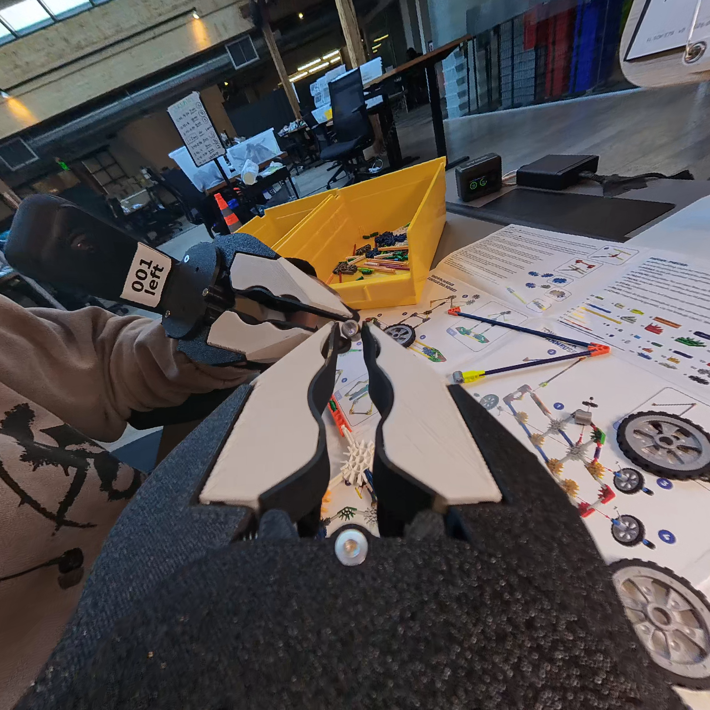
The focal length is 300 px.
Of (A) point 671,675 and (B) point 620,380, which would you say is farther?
(B) point 620,380

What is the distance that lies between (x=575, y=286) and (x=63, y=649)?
405mm

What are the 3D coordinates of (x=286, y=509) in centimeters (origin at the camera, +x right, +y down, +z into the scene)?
(-1.5, 3.5, 6.7)

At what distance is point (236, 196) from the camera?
2.262 meters

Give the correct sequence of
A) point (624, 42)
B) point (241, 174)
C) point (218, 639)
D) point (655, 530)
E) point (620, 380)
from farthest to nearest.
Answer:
point (241, 174), point (624, 42), point (620, 380), point (655, 530), point (218, 639)

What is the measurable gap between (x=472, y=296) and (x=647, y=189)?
301mm

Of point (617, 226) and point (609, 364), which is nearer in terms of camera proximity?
point (609, 364)

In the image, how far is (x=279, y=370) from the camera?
0.101 meters

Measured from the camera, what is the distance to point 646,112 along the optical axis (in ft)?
7.946

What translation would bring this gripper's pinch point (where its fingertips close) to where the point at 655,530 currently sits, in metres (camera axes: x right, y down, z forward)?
(0.165, 0.111, 0.011)

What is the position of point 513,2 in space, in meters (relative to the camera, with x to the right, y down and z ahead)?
(1.905, -4.245, 3.590)

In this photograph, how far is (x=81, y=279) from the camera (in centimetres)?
17.0

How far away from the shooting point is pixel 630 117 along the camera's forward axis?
2.455 m

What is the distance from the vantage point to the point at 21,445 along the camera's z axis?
23.2cm

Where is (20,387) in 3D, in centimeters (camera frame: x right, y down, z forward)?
(-31.7, 3.1, 28.2)

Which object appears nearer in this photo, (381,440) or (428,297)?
(381,440)

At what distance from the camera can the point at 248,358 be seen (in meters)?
0.177

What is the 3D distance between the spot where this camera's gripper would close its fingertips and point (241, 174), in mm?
2727

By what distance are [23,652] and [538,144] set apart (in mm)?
3848

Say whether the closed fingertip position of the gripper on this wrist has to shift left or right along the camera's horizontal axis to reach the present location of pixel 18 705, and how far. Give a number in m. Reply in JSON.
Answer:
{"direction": "left", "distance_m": 0.045}

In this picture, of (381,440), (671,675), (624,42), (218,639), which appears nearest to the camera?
(218,639)

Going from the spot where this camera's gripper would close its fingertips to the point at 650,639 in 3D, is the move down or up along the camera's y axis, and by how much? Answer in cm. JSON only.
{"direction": "down", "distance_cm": 14.2}

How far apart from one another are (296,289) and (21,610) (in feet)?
0.876

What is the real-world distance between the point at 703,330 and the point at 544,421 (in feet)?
0.484

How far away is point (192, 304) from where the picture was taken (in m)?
0.206

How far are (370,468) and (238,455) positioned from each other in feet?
0.600

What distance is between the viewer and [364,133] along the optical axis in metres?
3.183
